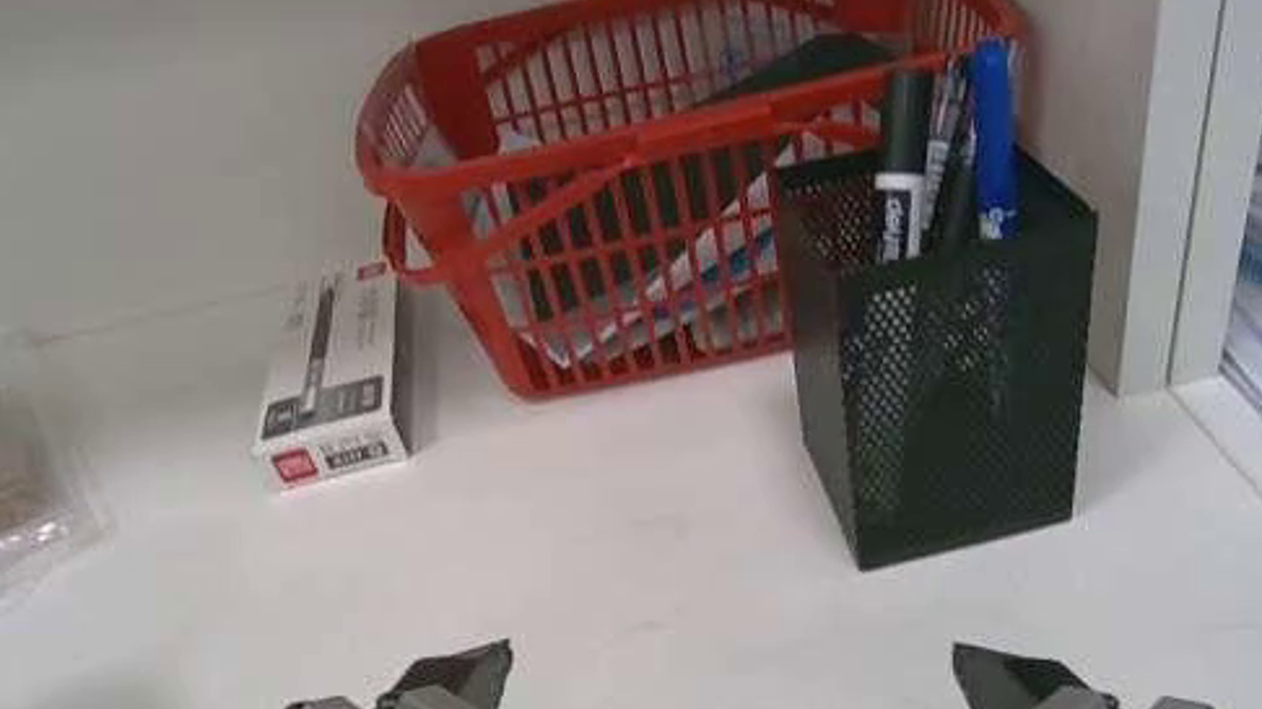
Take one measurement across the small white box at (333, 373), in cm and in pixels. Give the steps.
Physical span: about 6.3 cm
Edges: (268, 376), (408, 371)
Apparent span = sqrt((408 - 268)^2 + (376 - 371)^2) = 140 px
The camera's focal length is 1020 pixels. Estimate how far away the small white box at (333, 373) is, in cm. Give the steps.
Depth = focal length * physical span / apparent span = 1020 * 6.3 / 140 = 45.9 cm
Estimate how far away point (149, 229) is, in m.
0.531
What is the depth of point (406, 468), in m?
0.413
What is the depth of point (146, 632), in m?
0.363
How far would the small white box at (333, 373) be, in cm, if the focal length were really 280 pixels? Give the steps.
Depth = focal length * physical span / apparent span = 280 * 6.3 / 140 = 12.6 cm
